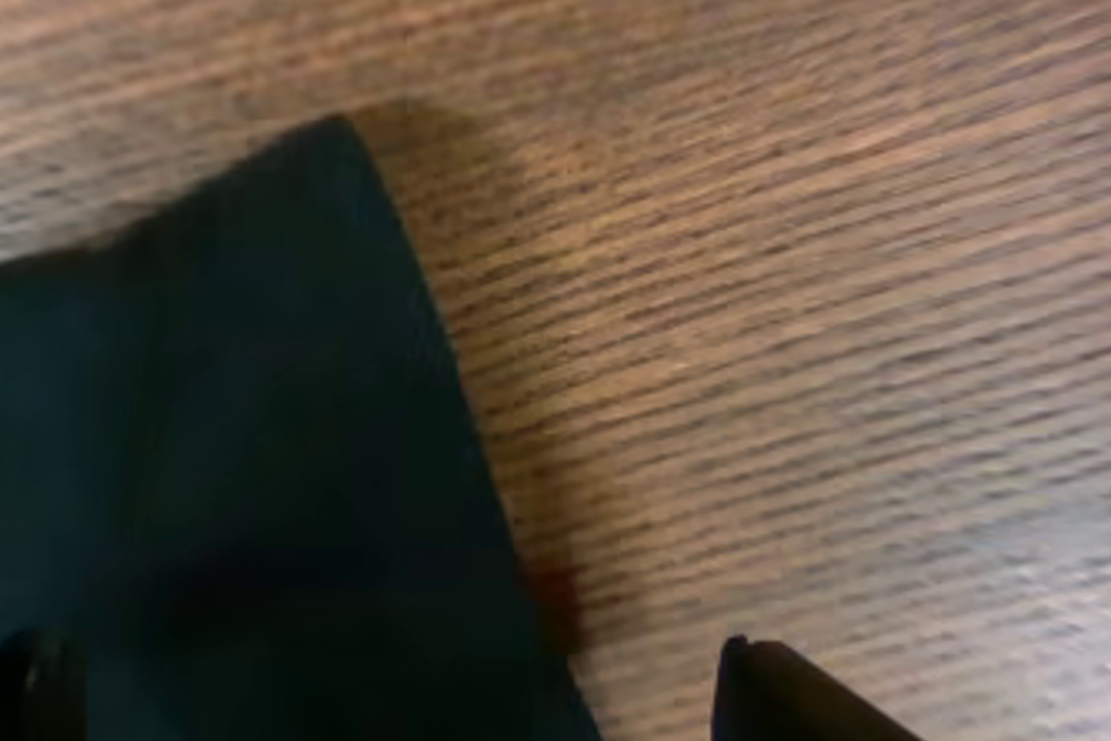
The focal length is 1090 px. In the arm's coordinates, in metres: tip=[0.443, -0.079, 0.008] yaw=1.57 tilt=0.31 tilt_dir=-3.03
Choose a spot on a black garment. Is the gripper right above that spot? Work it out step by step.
Black garment: pixel (128, 448)
Where the gripper would land: (401, 615)
Offset right in the picture ≈ -0.028 m
Offset up in the picture ≈ 0.017 m
Picture right, in the arm's axes = (cos(yaw), sin(yaw)) = (cos(1.57), sin(1.57)) = (0.001, 1.000)
Picture up, in the arm's axes = (-sin(yaw), cos(yaw)) = (-1.000, 0.001)
Move = offset right · picture right + offset up · picture up = -0.028 · (0.001, 1.000) + 0.017 · (-1.000, 0.001) = (-0.017, -0.028) m
Target = tip + move = (0.443, -0.079) + (-0.017, -0.028) = (0.426, -0.107) m
Length of the move = √((-0.017)² + (-0.028)²) = 0.033 m
Lined up (within 0.02 m)? 0.033 ≥ 0.02, so no
